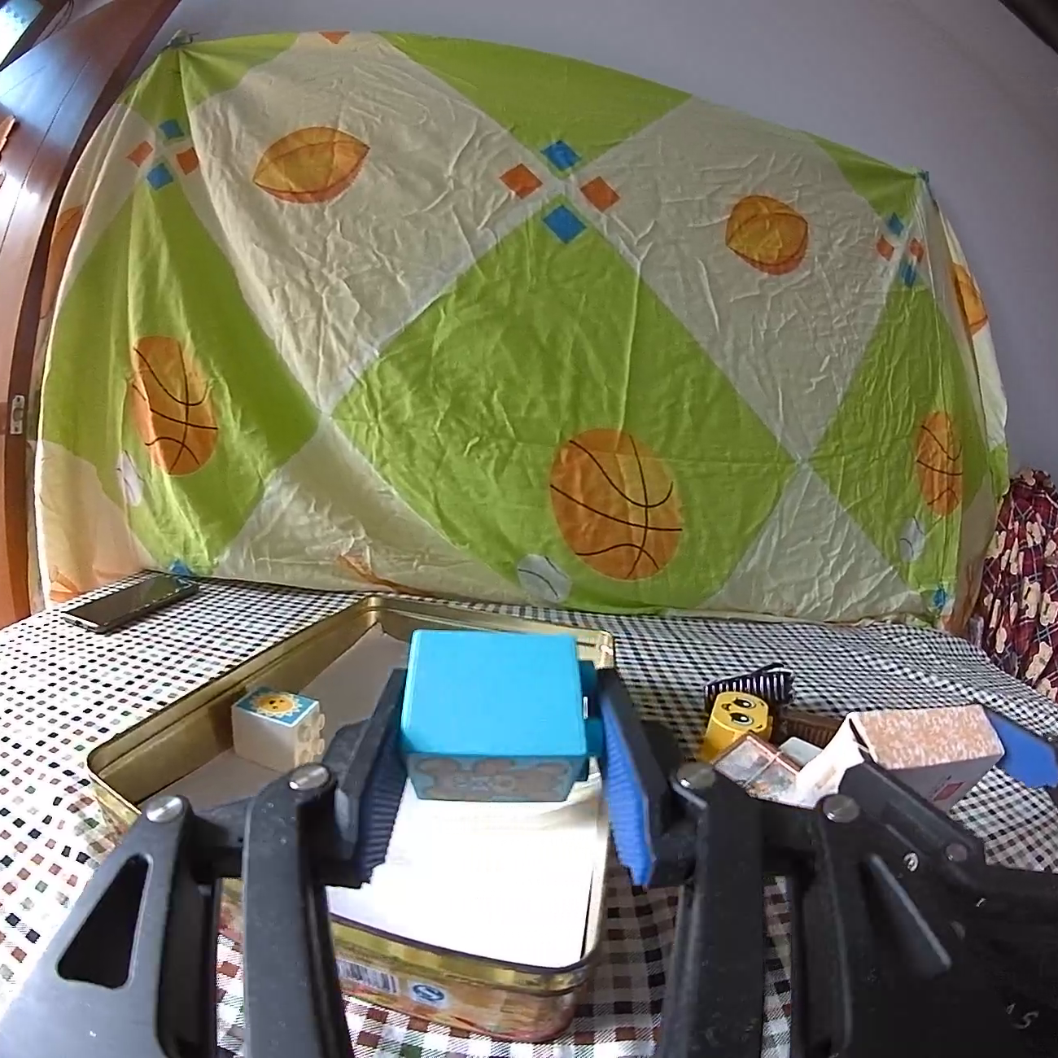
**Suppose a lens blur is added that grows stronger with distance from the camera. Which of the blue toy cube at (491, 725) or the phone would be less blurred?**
The blue toy cube.

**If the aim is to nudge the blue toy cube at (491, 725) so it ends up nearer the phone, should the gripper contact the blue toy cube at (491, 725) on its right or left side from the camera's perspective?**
Right.

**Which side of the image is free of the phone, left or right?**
Right.

